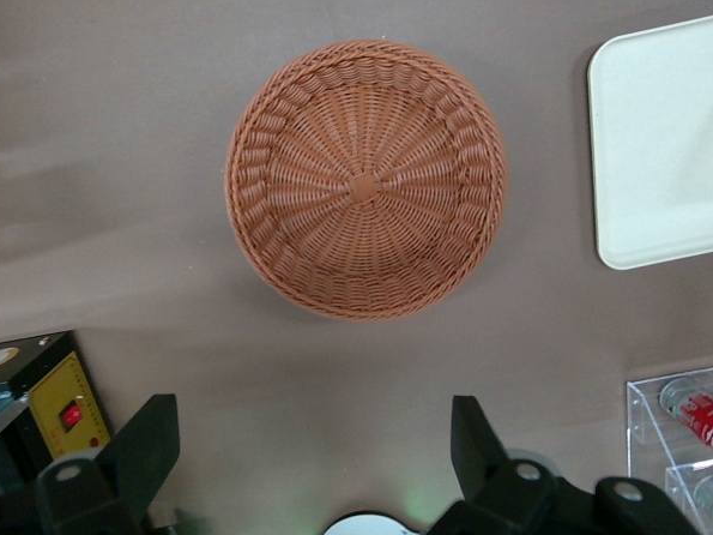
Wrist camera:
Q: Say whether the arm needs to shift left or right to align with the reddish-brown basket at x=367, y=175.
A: right
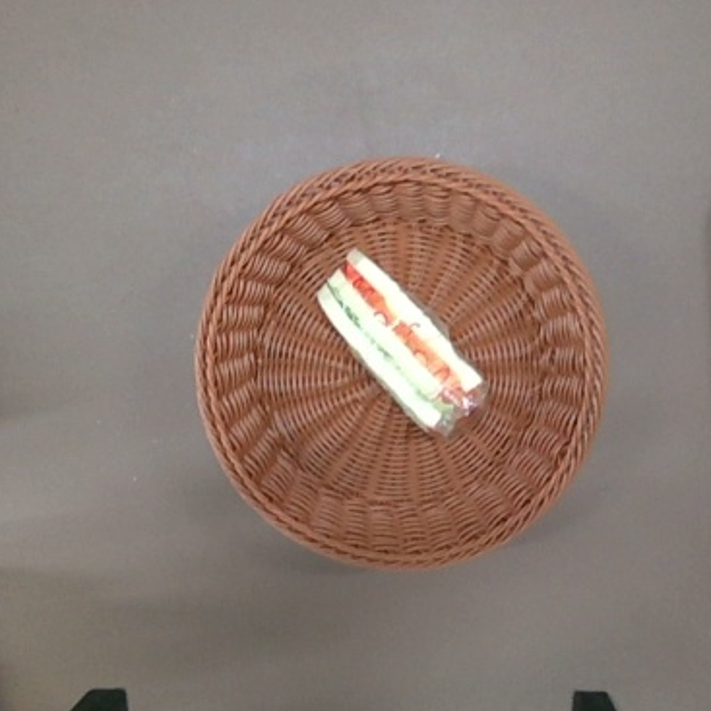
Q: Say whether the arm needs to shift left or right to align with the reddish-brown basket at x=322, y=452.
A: left
